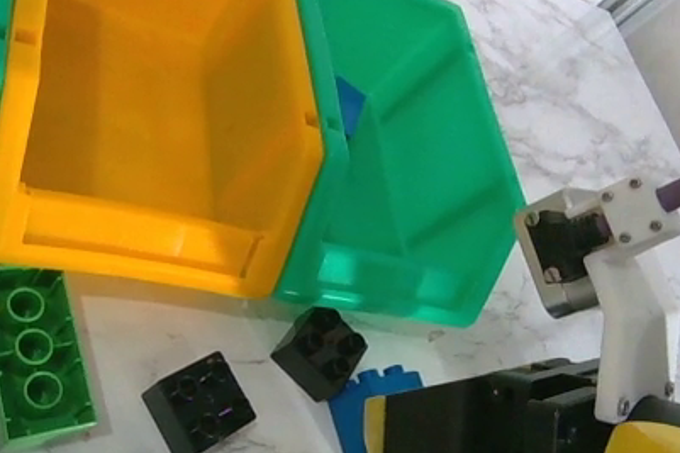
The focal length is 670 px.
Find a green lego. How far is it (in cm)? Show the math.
Position in the image: (39, 402)
Opposite edges: (16, 267), (47, 441)
Size in pixels = √((47 - 16)² + (441 - 267)²) = 177 px
Real size ≈ 6.5 cm
Depth = focal length · real size / size in pixels = 670 · 6.5 / 177 = 24.6 cm
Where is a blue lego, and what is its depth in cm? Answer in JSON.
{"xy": [345, 419], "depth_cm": 30.0}
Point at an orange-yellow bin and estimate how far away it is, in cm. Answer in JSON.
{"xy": [156, 151], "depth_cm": 32.4}
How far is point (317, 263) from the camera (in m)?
0.28
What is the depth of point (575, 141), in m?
0.56
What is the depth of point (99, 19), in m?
0.34
